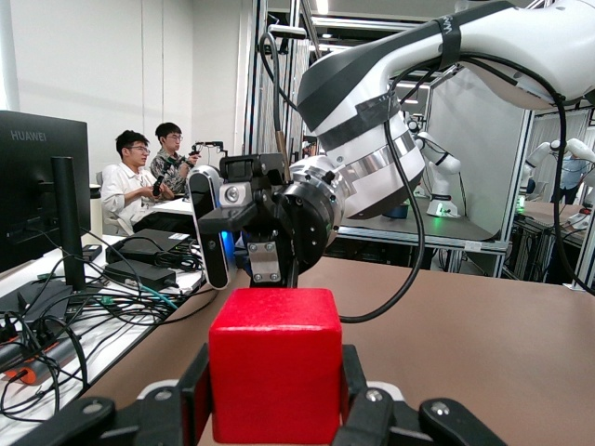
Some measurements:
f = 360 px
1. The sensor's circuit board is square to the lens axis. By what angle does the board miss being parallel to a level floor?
78°
